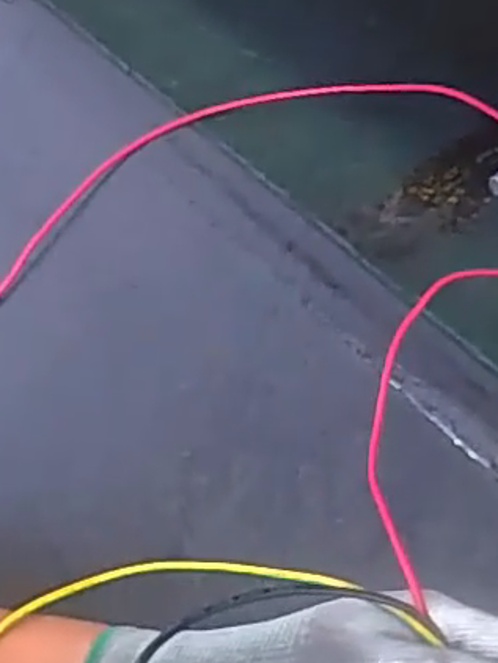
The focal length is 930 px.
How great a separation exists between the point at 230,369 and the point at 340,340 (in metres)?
0.059

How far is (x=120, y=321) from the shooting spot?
51.6 centimetres

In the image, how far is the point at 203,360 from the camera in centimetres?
49.1

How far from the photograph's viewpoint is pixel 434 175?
55.8 centimetres

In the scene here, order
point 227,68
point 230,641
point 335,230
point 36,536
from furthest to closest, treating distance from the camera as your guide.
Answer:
point 227,68
point 335,230
point 36,536
point 230,641

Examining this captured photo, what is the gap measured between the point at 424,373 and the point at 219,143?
0.225 metres

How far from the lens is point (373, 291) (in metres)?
0.499

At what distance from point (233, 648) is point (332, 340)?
22.7 centimetres

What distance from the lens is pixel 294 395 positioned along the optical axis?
465mm

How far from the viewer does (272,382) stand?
1.548ft

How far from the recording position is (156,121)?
2.016 feet

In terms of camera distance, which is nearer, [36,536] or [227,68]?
[36,536]

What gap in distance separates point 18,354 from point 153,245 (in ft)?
0.322

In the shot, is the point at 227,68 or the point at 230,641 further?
the point at 227,68

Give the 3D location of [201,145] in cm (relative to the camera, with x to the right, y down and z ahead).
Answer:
(-2.9, -11.7, 59.8)

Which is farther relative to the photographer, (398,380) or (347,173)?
(347,173)

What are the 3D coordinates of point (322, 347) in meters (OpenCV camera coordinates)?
(0.039, 0.009, 0.480)

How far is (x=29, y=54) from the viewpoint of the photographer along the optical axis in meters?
0.675

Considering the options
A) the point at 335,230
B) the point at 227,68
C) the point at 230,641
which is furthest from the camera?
the point at 227,68

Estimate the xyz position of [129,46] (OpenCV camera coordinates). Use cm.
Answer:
(-8.7, -21.1, 70.9)

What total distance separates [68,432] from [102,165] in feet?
0.623

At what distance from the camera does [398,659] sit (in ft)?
0.839

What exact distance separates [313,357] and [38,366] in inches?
5.72
